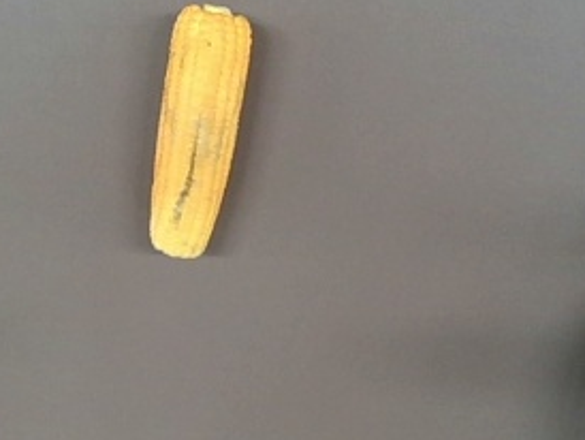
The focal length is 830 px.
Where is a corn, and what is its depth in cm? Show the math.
Position in the image: (210, 45)
Endpoints: (179, 257), (216, 6)
Apparent size = √((216 − 179)² + (257 − 6)²) = 254 px
Real size ≈ 15.5 cm
Distance = focal length × real size ÷ apparent size = 830 × 15.5 ÷ 254 = 50.6 cm
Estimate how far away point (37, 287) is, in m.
0.568
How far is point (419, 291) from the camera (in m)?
0.561
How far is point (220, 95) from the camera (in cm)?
49.0
